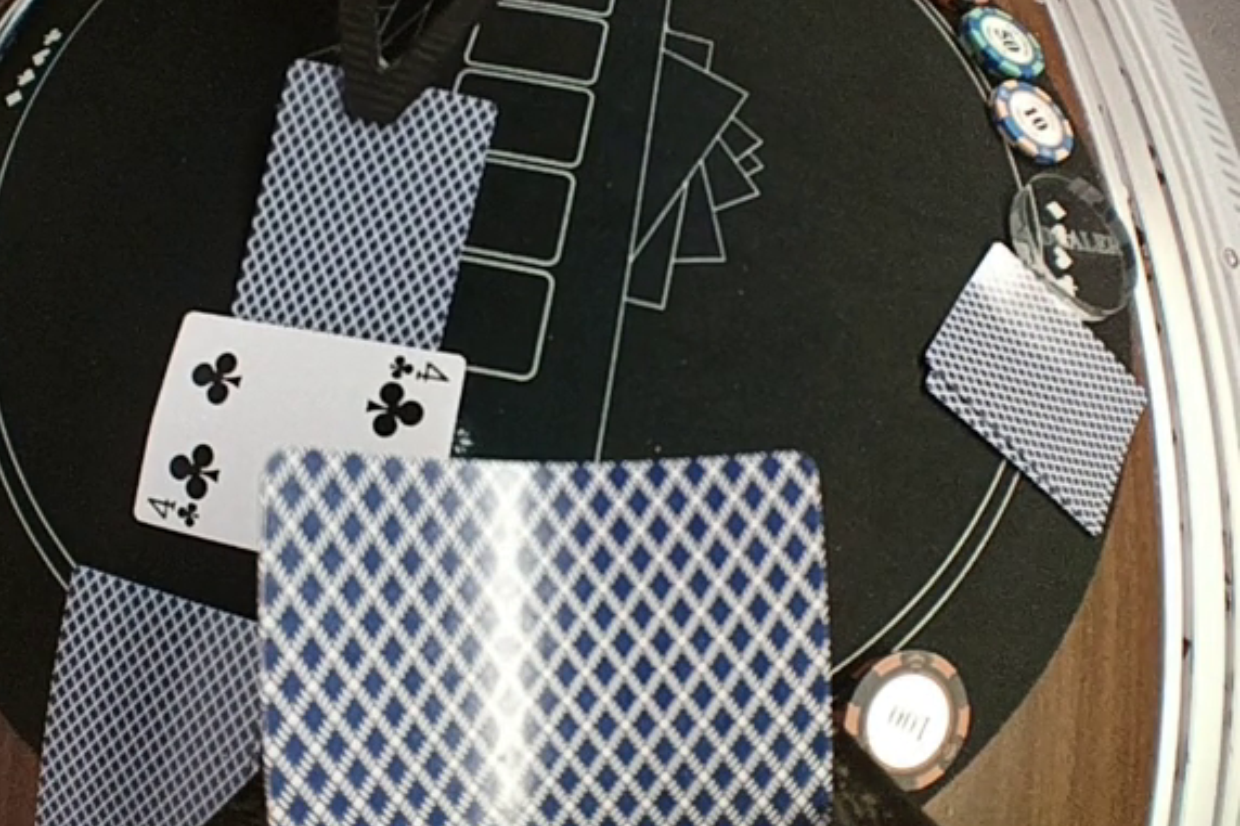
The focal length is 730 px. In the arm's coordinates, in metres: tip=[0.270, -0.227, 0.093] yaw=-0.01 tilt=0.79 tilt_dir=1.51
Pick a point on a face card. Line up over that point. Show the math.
Face card: pixel (250, 391)
Spot straight below the gripper: (573, 738)
Offset right in the picture ≈ -0.086 m
Offset up in the picture ≈ 0.075 m
Picture right, in the arm's axes = (cos(yaw), sin(yaw)) = (cos(-0.01), sin(-0.01)) = (1.000, -0.010)
Picture up, in the arm's axes = (-sin(yaw), cos(yaw)) = (0.010, 1.000)
Move = offset right × picture right + offset up × picture up = -0.086 × (1.000, -0.010) + 0.075 × (0.010, 1.000) = (-0.085, 0.076) m
New position = tip + move = (0.270, -0.227) + (-0.085, 0.076) = (0.185, -0.151) m
Distance to move = √((-0.085)² + 0.076²) = 0.114 m
Already lined up (within 0.02 m)? 0.114 ≥ 0.02, so no
